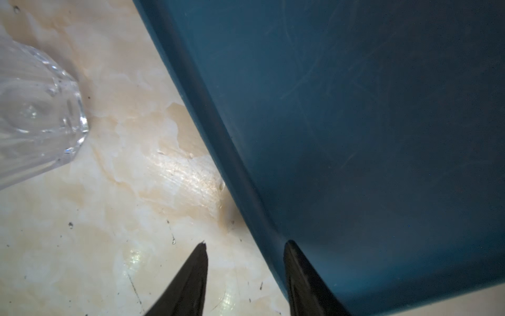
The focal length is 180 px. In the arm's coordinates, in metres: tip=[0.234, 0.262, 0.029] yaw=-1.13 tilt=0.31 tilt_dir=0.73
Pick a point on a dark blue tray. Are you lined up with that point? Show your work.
Dark blue tray: pixel (344, 100)
Where the gripper would land: (249, 238)
Gap right in the image ≈ 0.049 m
Gap up in the image ≈ 0.075 m
Image right, in the arm's axes = (cos(yaw), sin(yaw)) = (cos(-1.13), sin(-1.13)) = (0.427, -0.904)
Image up, in the arm's axes = (-sin(yaw), cos(yaw)) = (0.904, 0.427)
Move = gap right × image right + gap up × image up = 0.049 × (0.427, -0.904) + 0.075 × (0.904, 0.427) = (0.089, -0.012) m
New position = tip + move = (0.234, 0.262) + (0.089, -0.012) = (0.323, 0.250) m
Length of the move = √(0.089² + (-0.012)²) = 0.090 m
Lined up (within 0.02 m)? 0.090 ≥ 0.02, so no
